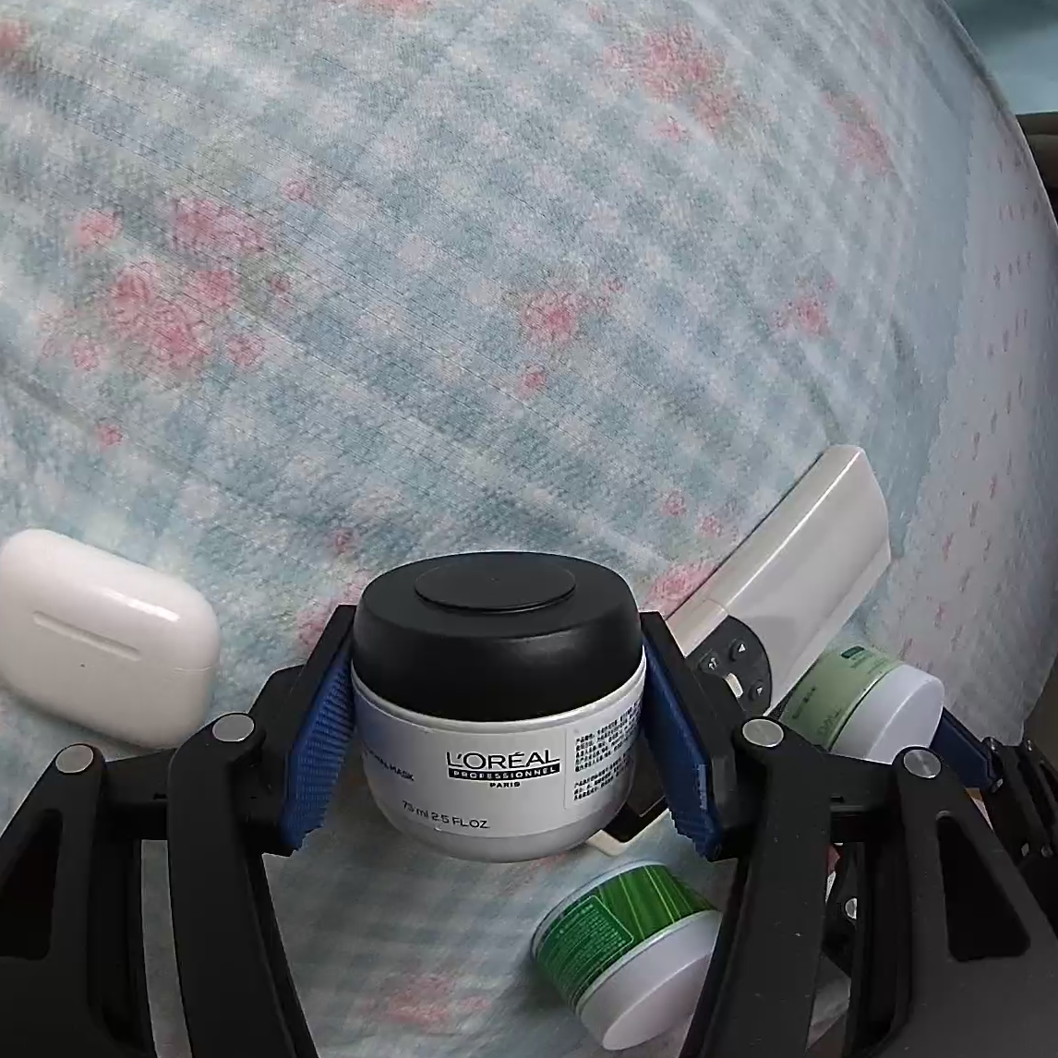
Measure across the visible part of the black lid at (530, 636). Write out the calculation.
Actual span: about 4.9 cm
Edge pixels: (354, 636), (641, 636)
Apparent span = 641 - 354 = 287 px
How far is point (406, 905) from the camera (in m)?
0.145
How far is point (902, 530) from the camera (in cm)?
21.3
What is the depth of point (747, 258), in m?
0.156
